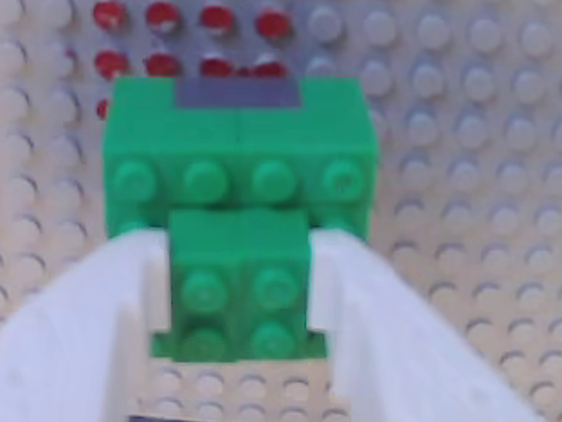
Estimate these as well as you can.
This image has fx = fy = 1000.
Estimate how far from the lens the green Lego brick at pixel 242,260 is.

The green Lego brick at pixel 242,260 sits about 11.2 cm away.

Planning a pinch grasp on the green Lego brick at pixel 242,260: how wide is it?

Around 1.6 cm across.

